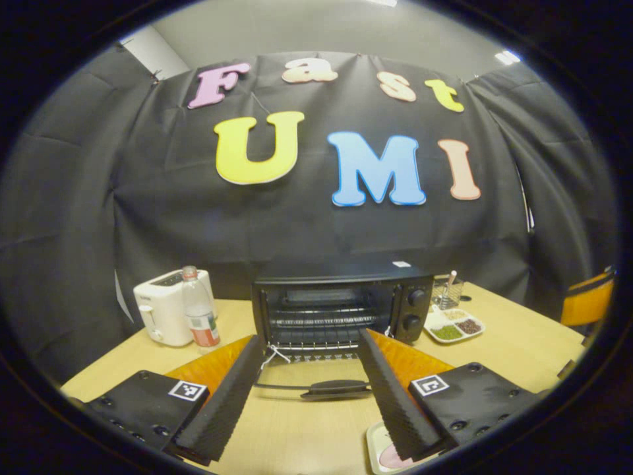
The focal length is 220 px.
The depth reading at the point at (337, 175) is 72.5 centimetres.
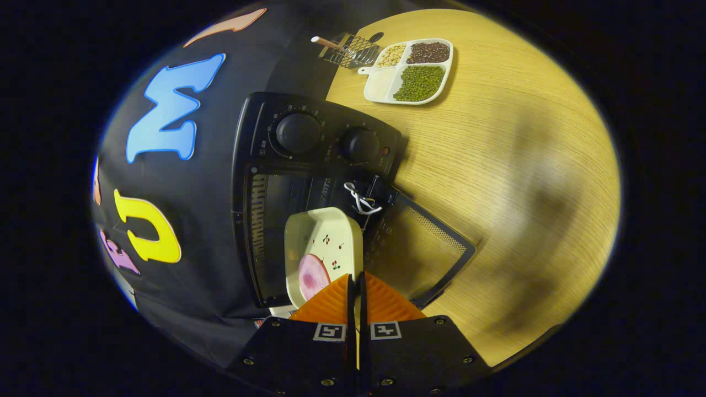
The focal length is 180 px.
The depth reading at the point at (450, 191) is 15.7 centimetres.
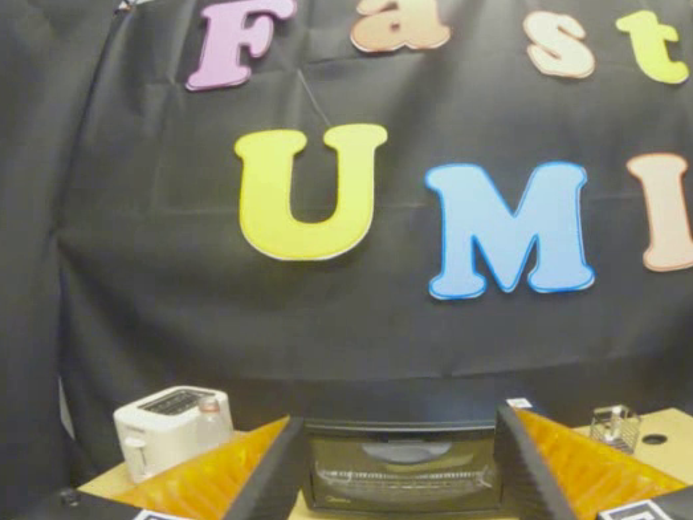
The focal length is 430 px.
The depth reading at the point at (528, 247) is 86.5 centimetres.
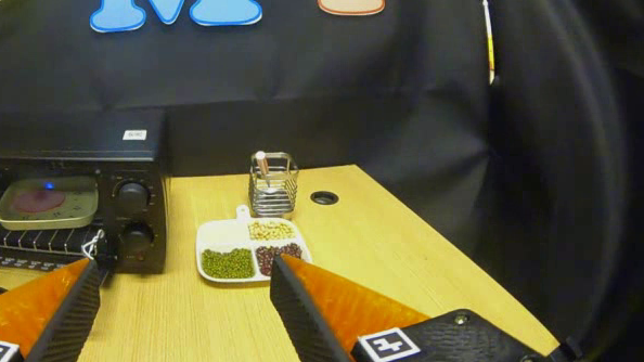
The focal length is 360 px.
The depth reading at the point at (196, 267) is 43.0 centimetres.
